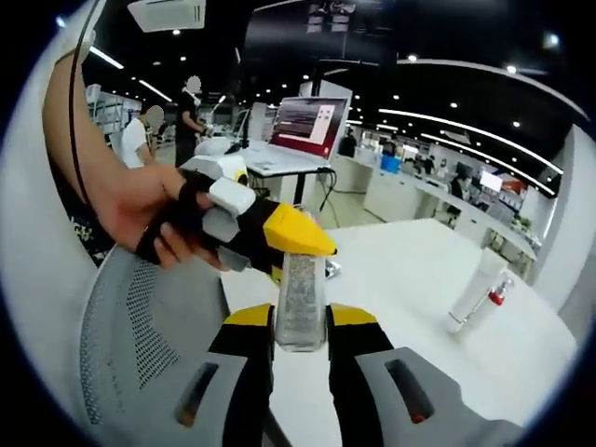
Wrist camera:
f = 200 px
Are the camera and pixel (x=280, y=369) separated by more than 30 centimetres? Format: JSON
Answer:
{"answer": false}
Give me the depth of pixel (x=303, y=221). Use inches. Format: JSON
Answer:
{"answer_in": 5.1}
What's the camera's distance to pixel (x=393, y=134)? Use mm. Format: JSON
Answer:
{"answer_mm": 4781}
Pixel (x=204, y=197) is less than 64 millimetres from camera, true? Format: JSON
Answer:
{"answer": false}
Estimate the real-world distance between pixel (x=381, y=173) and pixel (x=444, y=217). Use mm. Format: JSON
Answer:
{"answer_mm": 1741}
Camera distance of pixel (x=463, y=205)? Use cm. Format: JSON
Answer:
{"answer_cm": 205.0}
